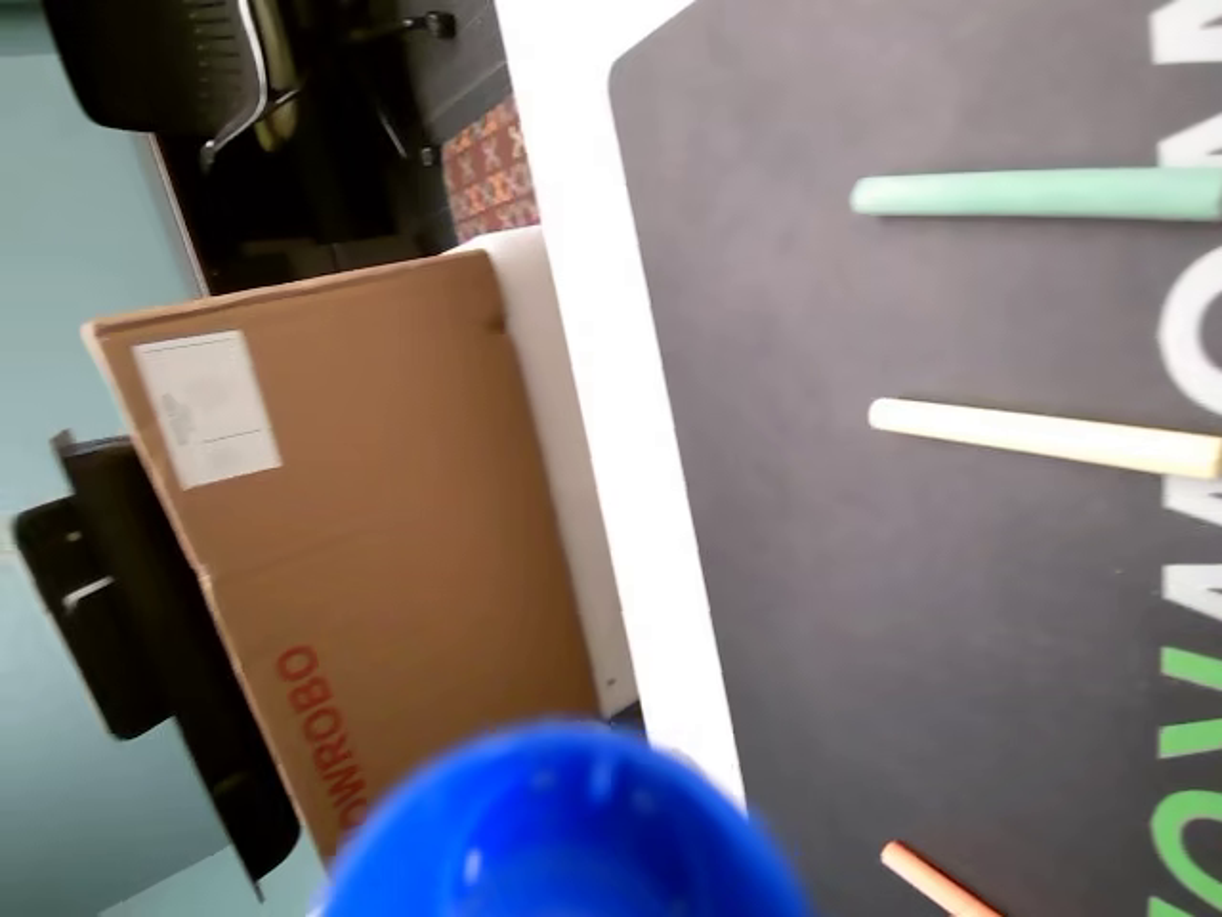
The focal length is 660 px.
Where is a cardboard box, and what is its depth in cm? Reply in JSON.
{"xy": [365, 575], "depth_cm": 41.9}
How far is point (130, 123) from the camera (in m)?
1.385
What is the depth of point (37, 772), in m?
2.047
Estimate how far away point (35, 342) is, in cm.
179.7
